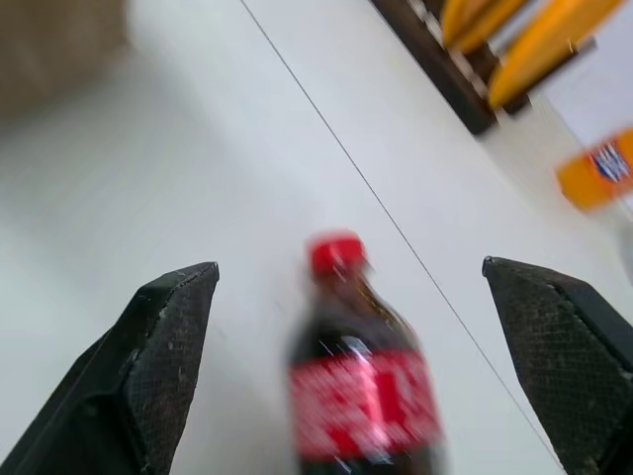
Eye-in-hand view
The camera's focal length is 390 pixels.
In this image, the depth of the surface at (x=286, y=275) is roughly 20.1 centimetres.
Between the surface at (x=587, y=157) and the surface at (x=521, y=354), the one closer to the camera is the surface at (x=521, y=354).
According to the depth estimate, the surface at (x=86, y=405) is 5.6 centimetres from the camera.
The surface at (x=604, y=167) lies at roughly 39.3 centimetres from the camera.
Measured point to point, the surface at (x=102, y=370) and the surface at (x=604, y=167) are 47.8 centimetres apart.
